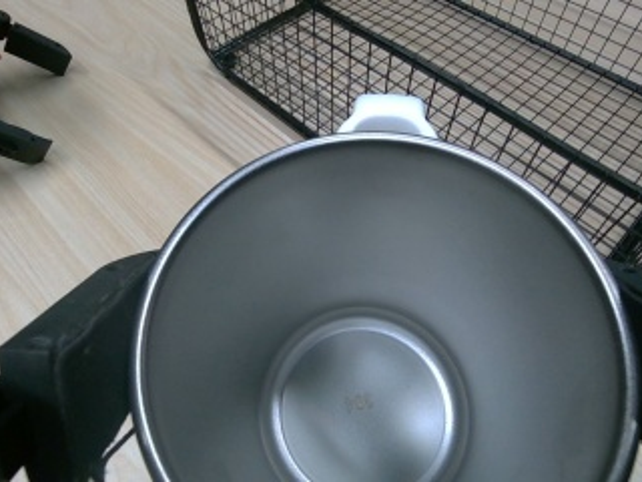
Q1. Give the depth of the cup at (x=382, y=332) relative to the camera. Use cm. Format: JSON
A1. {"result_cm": 10.1}

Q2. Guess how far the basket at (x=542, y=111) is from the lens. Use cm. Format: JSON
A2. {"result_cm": 30.9}

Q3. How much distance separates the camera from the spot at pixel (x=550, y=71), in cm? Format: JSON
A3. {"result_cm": 33.3}

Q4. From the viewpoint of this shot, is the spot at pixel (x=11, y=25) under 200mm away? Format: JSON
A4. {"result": false}

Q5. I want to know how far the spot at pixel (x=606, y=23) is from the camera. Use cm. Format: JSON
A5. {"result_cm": 36.5}

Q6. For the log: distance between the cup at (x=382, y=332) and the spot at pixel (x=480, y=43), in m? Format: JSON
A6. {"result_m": 0.333}

